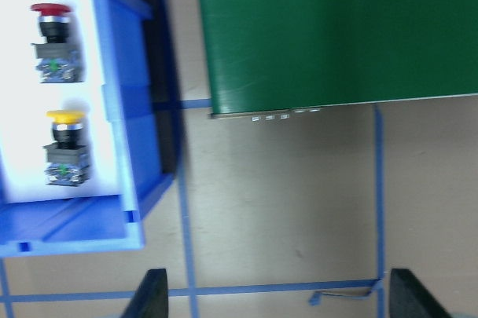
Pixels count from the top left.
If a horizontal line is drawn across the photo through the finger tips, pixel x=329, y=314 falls below it.
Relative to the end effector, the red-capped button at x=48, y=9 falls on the left.
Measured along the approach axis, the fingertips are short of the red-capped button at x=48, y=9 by 8.3 inches.
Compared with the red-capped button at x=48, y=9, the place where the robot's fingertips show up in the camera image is lower.
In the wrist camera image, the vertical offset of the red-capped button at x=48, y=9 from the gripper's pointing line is 6.5 inches up.
